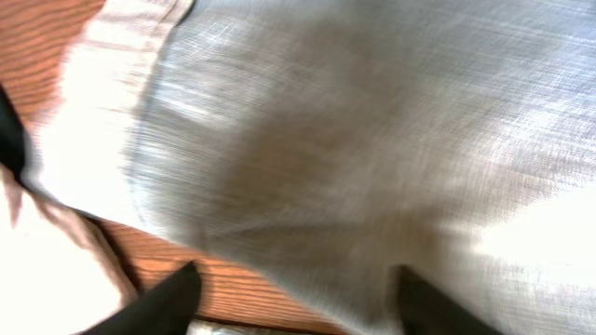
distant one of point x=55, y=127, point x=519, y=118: point x=55, y=127
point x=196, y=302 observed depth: 8.4 centimeters
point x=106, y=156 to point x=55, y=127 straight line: 4.6 centimeters
